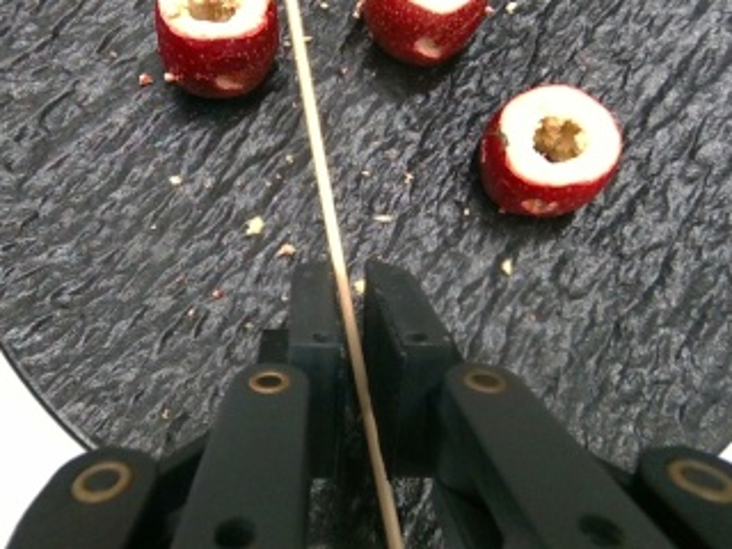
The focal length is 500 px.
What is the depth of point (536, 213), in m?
0.115
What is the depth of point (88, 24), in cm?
12.5
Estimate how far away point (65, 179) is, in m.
0.116
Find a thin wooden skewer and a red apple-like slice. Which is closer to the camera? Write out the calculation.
Thin wooden skewer: at (387, 497), depth ≈ 9.2 cm
Red apple-like slice: at (552, 140), depth ≈ 11.2 cm
Depths: 9.2 < 11.2
Closer to the camera: thin wooden skewer
